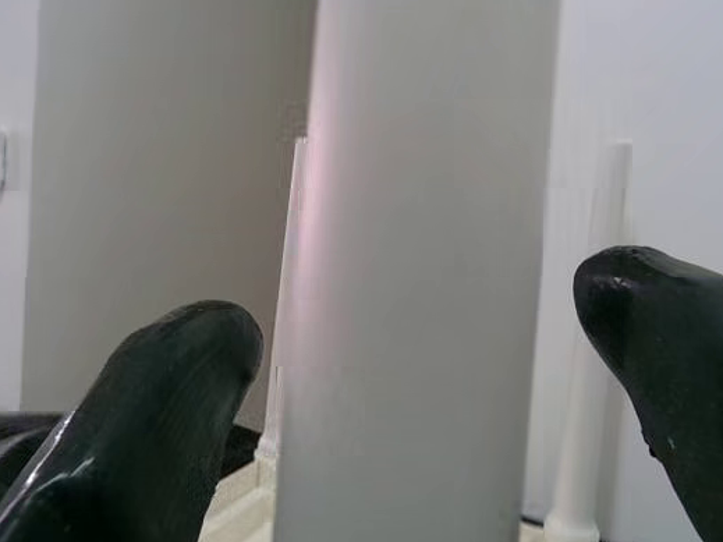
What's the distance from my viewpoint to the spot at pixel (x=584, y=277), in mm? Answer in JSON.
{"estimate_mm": 95}
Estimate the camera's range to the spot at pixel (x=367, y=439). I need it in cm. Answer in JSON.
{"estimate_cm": 8.0}
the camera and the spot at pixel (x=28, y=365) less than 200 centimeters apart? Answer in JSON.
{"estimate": true}
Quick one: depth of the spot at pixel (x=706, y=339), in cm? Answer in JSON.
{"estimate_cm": 6.8}
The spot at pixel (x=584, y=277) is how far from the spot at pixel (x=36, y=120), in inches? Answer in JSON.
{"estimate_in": 37.0}
